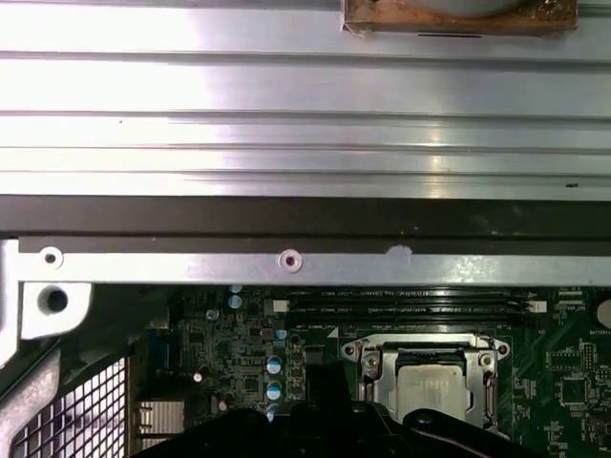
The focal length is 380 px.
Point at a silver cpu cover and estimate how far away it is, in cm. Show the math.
Pixel: (420, 346)
Edge pixels: (357, 372), (496, 385)
Size in pixels = √((496 - 357)² + (385 - 372)²) = 140 px
Real size ≈ 8.3 cm
Depth = focal length × real size / size in pixels = 380 × 8.3 / 140 = 22.5 cm
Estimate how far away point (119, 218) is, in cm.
7.7
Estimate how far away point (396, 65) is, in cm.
25.7
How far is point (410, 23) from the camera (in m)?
0.250
